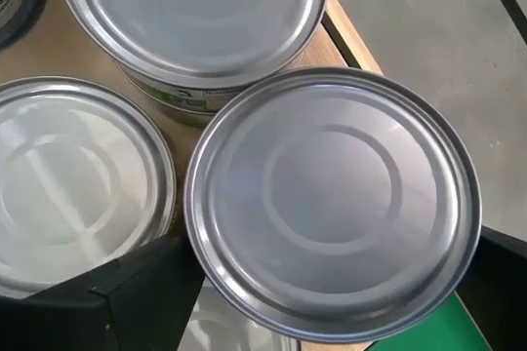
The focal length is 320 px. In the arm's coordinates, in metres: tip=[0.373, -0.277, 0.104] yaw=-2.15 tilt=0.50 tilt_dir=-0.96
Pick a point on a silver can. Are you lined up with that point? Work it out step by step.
Silver can: at (330, 199)
Going straight down, the gripper lands at: (328, 229)
Gap right in the picture ≈ -0.004 m
Gap up in the picture ≈ 0.010 m
Picture right, in the arm's axes = (cos(yaw), sin(yaw)) = (cos(-2.15), sin(-2.15)) = (-0.547, -0.837)
Picture up, in the arm's axes = (-sin(yaw), cos(yaw)) = (0.837, -0.547)
Move = gap right * picture right + gap up * picture up = -0.004 * (-0.547, -0.837) + 0.010 * (0.837, -0.547) = (0.011, -0.002) m
Goal = tip + move = (0.373, -0.277) + (0.011, -0.002) = (0.384, -0.279) m
Distance to move = sqrt(0.011^2 + (-0.002)^2) = 0.011 m
Lined up (within 0.02 m)? 0.011 < 0.02, so yes
